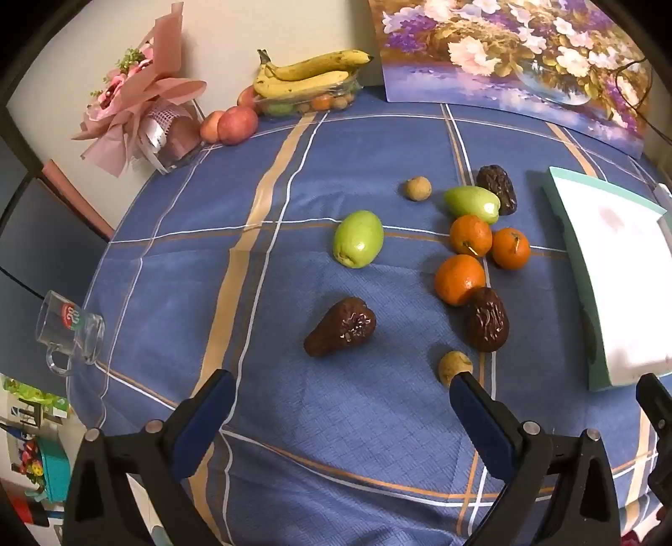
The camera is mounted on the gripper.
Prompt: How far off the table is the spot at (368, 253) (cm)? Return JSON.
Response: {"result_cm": 2}

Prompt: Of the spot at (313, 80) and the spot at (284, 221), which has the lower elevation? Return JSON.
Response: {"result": "spot at (284, 221)"}

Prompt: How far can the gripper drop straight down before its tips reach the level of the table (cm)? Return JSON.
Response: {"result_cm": 5}

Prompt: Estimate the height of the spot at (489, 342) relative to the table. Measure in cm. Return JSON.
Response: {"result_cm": 2}

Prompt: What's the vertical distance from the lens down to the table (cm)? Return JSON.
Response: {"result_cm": 18}

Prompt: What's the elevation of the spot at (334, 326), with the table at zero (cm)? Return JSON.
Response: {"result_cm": 2}

